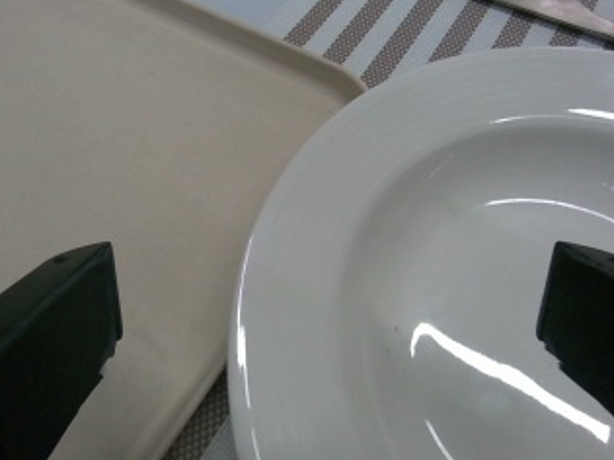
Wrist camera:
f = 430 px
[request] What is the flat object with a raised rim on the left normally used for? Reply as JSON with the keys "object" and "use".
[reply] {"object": "tray", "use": "carrying or serving food and dishes"}
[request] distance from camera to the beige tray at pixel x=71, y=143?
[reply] 17.7 cm.
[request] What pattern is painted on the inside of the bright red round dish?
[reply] The round dish is plain white, not red, and has no painted pattern inside.
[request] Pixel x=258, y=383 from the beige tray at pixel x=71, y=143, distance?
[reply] 13.6 cm.
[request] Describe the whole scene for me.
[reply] A glossy white round dish sits on the right, next to a beige tray with rounded corners on the left. Beneath them is a striped cloth or mat, and part of what looks like a metal utensil shows at the top right. The dark fingers of a gripper come in from both sides.
